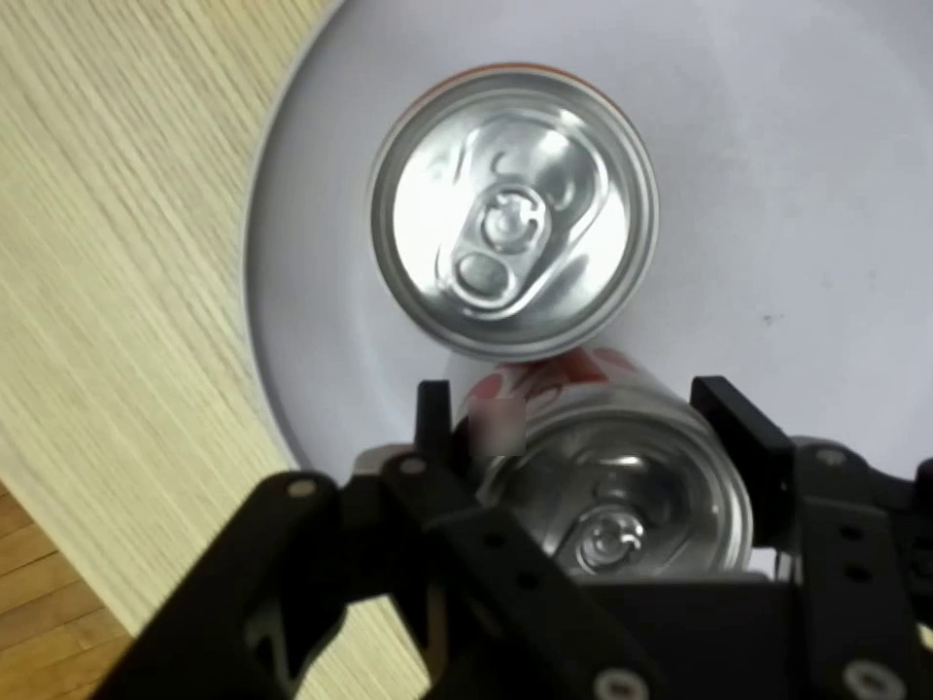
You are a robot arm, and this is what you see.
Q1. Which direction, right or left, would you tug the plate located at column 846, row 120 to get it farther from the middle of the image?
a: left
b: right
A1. b: right

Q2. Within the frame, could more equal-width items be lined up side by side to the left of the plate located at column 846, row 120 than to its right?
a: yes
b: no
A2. a: yes

